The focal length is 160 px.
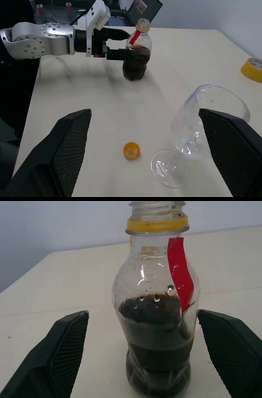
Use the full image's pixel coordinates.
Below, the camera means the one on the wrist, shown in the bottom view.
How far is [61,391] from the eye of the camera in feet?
0.21

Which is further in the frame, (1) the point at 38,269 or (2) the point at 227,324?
(1) the point at 38,269

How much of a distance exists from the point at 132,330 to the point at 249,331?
60mm

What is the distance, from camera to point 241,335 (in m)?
0.07

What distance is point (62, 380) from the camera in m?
0.06

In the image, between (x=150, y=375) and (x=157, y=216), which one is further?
(x=150, y=375)

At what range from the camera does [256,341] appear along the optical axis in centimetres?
6.2

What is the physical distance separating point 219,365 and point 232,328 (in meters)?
0.02

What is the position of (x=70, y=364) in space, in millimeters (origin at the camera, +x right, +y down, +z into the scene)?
(-27, 29, 72)

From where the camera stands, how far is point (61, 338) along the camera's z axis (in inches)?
2.58

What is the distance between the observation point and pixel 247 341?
0.06 m

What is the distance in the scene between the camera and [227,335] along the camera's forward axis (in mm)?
72

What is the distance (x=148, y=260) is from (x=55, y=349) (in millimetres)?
65

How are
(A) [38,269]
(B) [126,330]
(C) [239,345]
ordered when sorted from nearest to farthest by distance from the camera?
1. (C) [239,345]
2. (B) [126,330]
3. (A) [38,269]

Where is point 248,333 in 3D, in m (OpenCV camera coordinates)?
(0.049, 0.014, 0.066)

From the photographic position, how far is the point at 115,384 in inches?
6.24
